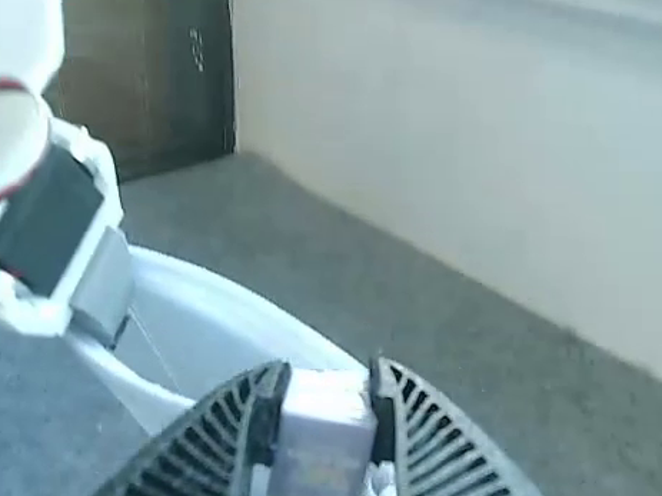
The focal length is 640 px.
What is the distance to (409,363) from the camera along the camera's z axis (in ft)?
1.530

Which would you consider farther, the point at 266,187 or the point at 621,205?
the point at 266,187

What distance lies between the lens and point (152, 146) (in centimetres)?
79.0

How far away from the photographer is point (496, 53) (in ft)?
1.687

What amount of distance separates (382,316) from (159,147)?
0.413 metres

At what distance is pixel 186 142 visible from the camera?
0.813m

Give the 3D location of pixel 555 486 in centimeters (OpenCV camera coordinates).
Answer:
(13.5, 14.3, 38.0)

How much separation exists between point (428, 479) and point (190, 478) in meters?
0.034

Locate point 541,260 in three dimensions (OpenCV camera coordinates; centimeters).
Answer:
(17.6, 1.1, 53.2)

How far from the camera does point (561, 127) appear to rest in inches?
19.33

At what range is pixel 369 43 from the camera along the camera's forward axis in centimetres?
61.3

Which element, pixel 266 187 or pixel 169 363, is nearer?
pixel 169 363

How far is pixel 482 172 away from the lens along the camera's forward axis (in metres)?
0.557

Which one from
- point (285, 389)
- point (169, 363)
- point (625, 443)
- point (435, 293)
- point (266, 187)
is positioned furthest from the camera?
point (266, 187)

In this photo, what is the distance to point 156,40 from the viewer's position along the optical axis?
0.743 metres

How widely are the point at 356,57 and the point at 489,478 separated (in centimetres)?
57.9

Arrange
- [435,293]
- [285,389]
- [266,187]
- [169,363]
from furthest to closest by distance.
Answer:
[266,187], [435,293], [169,363], [285,389]

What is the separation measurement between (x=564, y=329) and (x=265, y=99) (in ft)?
1.432

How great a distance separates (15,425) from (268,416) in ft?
1.148

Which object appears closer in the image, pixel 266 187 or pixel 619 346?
pixel 619 346

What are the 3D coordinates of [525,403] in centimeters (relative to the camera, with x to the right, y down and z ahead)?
(13.4, 10.7, 43.7)

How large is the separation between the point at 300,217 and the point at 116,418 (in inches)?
11.55

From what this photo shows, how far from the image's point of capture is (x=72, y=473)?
375 millimetres
